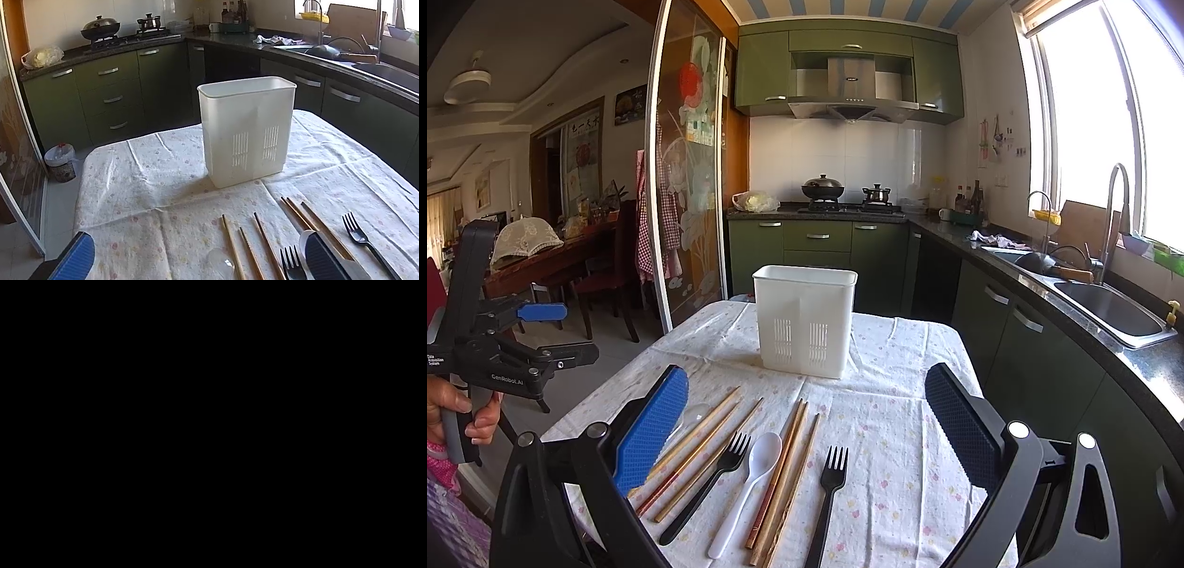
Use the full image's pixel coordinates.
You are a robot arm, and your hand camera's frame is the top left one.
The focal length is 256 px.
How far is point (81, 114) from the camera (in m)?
1.755
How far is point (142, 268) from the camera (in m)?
0.297
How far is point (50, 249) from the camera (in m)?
1.176
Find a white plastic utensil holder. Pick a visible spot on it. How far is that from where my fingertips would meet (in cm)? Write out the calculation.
Where the fingertips would meet: at (198, 230), depth ~ 13.1 cm
White plastic utensil holder: at (247, 130), depth ~ 37.0 cm
Ahead = object depth - fingertip depth = 37.0 - 13.1 = 23.9 cm
Right of the fingertips ~ 7.2 cm
Down from the fingertips ~ -8.3 cm
Straight-line distance = sqrt(ahead**2 + right**2 + down**2) = sqrt(23.9**2 + 7.2**2 + (-8.3)**2) = 26.3 cm
